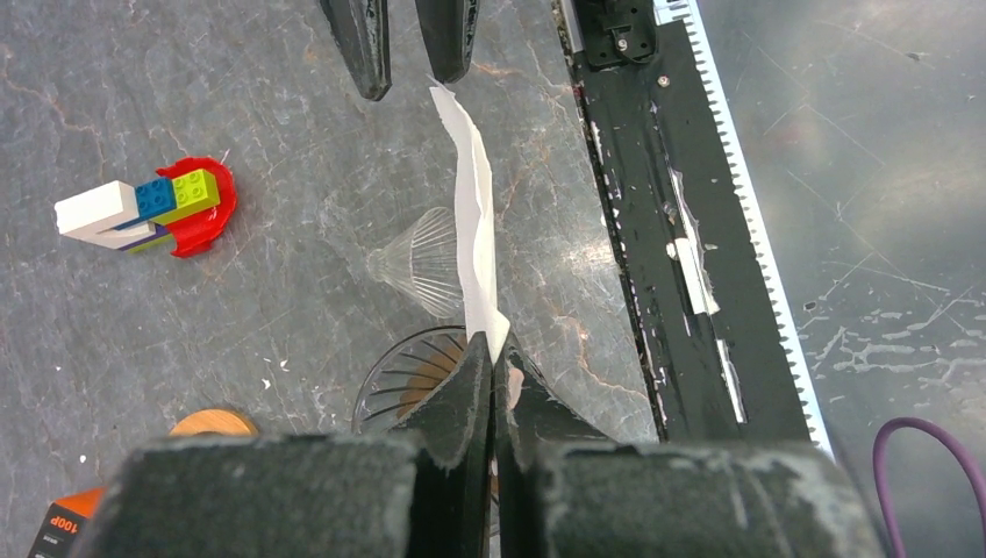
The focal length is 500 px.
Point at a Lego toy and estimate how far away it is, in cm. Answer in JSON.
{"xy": [124, 217], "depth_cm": 46.2}
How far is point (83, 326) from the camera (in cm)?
52.0
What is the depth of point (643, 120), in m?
0.483
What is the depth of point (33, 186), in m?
0.560
